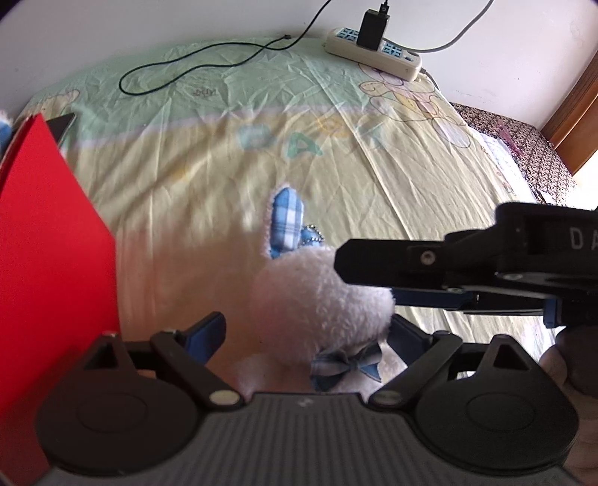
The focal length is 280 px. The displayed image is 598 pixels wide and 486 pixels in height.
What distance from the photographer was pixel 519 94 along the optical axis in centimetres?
64.2

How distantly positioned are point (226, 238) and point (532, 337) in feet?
0.999

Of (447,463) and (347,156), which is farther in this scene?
(347,156)

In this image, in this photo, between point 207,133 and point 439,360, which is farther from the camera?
point 207,133

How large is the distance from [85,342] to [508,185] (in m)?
0.462

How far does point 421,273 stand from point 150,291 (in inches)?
6.75

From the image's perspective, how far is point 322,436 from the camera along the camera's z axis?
4.8 cm

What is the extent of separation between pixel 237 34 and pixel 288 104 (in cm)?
25.0

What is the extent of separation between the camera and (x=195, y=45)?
352 millimetres

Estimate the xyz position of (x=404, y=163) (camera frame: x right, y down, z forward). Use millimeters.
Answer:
(101, -92, 278)

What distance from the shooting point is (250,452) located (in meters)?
0.042

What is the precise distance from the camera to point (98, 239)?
14.7 cm

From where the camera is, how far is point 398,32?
1.427 feet

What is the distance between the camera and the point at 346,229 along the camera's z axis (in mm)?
223

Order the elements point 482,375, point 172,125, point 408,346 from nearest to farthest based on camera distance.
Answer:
point 482,375
point 408,346
point 172,125

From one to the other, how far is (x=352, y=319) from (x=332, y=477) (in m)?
0.087

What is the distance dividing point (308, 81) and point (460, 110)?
556mm

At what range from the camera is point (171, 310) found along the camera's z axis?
6.64 inches

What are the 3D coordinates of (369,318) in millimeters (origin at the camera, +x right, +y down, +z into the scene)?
(27, 32, 123)

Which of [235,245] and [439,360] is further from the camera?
[235,245]

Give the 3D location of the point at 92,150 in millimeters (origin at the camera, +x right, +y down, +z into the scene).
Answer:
(-235, -106, 219)

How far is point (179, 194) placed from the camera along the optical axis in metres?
0.212

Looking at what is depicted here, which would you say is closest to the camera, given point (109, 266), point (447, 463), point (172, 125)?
point (447, 463)
